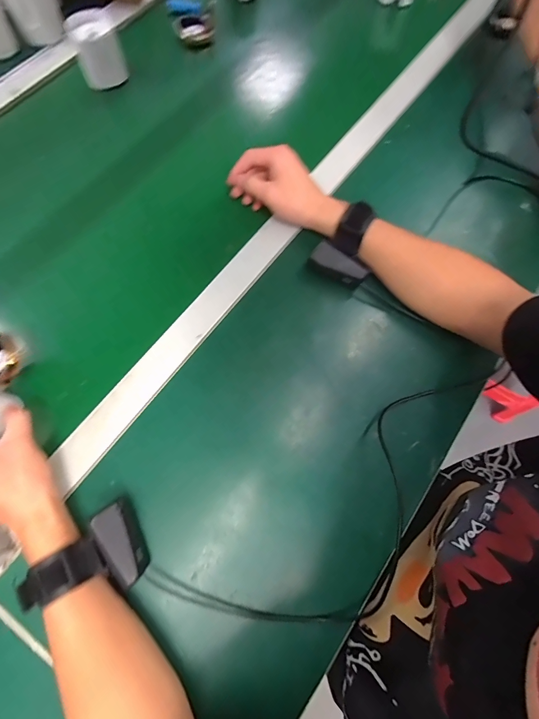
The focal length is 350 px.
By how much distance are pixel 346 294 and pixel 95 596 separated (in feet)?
1.31

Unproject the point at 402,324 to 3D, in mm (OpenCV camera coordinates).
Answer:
(162, -43, 430)

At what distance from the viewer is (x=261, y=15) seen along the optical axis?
0.71 m

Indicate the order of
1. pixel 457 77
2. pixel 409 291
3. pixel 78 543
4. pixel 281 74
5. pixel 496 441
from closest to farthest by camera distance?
pixel 78 543
pixel 409 291
pixel 457 77
pixel 281 74
pixel 496 441

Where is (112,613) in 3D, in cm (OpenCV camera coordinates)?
(-13.2, 21.4, 29.6)

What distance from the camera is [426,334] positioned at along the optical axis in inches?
16.78

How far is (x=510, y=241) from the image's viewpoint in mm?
490

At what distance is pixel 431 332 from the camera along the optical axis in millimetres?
426

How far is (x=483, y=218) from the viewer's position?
487mm

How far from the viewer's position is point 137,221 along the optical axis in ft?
2.05

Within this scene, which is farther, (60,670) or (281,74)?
(281,74)

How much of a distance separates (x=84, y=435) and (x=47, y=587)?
13.5 cm

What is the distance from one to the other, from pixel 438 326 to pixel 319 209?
0.649 ft

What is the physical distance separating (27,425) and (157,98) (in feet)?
1.71

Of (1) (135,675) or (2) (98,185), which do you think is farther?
(2) (98,185)

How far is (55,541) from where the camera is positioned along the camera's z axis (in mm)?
304

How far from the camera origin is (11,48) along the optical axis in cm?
54.4

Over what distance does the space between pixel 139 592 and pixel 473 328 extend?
0.43 m

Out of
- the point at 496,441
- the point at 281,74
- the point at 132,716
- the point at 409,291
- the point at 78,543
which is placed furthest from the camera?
the point at 496,441

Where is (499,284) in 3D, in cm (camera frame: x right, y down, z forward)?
(24.3, -7.9, 37.3)

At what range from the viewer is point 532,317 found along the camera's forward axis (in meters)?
0.31

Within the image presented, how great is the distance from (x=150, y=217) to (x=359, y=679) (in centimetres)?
67.8

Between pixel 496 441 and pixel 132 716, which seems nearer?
pixel 132 716
